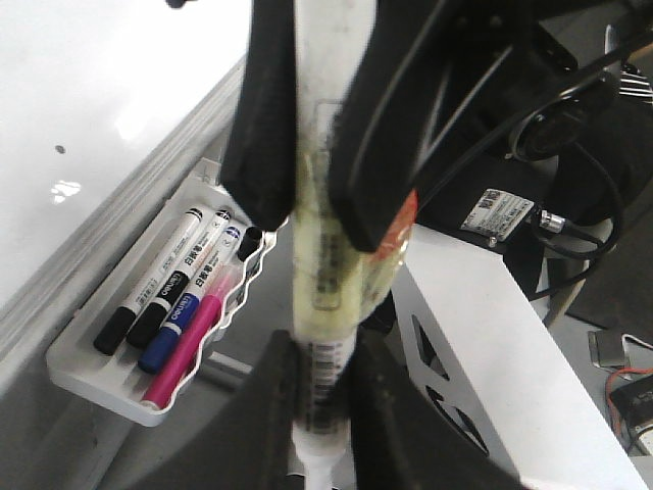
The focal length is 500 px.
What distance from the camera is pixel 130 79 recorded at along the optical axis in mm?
244

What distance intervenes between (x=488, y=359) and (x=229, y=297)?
0.213m

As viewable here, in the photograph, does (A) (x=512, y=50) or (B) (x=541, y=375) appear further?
(B) (x=541, y=375)

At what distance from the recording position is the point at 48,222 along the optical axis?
7.66 inches

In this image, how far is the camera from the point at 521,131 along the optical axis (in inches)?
12.99

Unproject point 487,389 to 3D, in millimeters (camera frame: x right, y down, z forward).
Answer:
(127, 131, 402)

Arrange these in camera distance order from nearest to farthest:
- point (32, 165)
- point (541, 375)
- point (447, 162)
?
1. point (32, 165)
2. point (447, 162)
3. point (541, 375)

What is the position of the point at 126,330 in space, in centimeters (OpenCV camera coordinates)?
(-14.0, 7.4, 35.3)

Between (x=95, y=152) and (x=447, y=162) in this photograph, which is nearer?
(x=95, y=152)

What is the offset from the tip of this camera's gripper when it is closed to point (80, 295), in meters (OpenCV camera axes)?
(-0.095, -0.006, 0.079)

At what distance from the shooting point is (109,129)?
227 mm

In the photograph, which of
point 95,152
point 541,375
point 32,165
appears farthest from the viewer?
point 541,375

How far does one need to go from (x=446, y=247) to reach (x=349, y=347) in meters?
0.331

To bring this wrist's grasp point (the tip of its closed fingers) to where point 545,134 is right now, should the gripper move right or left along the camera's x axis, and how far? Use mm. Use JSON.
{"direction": "right", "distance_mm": 144}

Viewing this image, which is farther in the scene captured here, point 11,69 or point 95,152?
point 95,152

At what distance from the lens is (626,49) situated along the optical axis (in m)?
0.297

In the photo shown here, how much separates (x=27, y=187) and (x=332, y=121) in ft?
0.503

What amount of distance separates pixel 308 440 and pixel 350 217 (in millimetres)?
49

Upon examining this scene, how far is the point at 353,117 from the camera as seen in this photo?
8.6cm

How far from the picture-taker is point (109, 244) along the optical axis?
211 millimetres

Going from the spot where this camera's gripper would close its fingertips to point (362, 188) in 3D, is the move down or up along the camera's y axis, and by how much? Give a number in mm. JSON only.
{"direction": "up", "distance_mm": 39}

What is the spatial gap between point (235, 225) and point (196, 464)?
387 millimetres

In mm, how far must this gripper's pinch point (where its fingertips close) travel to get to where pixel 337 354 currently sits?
17

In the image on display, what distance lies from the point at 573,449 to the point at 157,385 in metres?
0.322

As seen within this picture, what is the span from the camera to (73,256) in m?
0.199

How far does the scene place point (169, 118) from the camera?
25.9 centimetres

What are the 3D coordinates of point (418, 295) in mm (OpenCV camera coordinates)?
(74, 57, 406)
